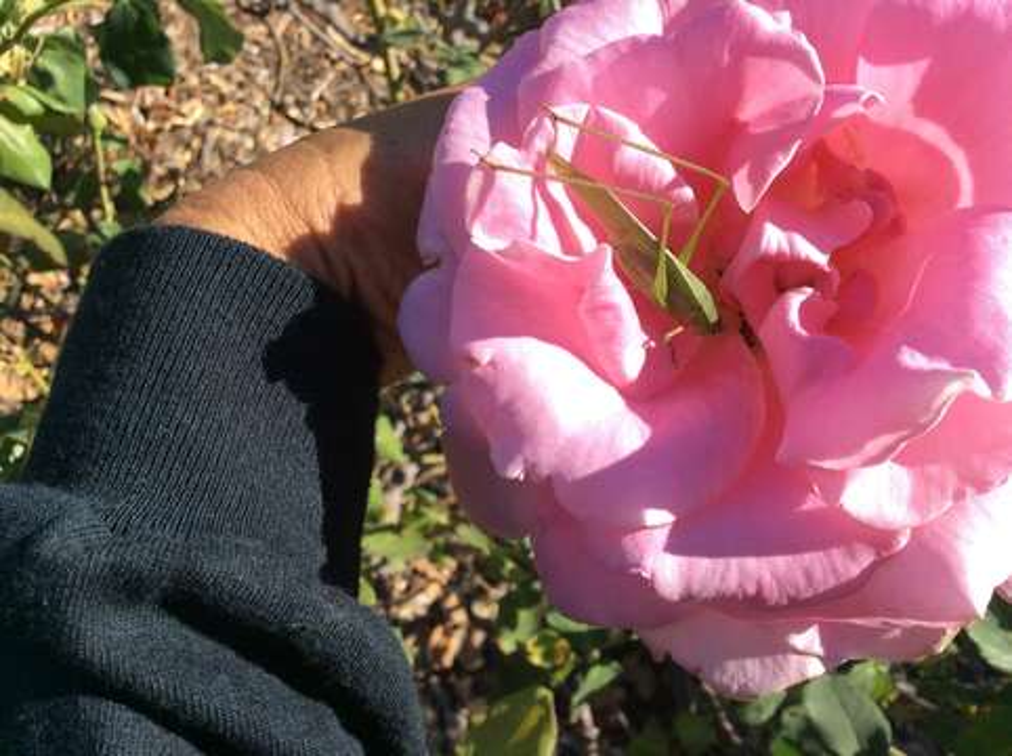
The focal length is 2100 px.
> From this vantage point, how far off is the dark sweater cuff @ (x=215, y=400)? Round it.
0.49 m
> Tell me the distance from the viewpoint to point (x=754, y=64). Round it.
0.41 m
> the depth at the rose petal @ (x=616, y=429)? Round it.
0.41 m
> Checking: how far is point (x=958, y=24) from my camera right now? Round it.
0.40 m
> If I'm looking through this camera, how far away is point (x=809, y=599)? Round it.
0.40 m
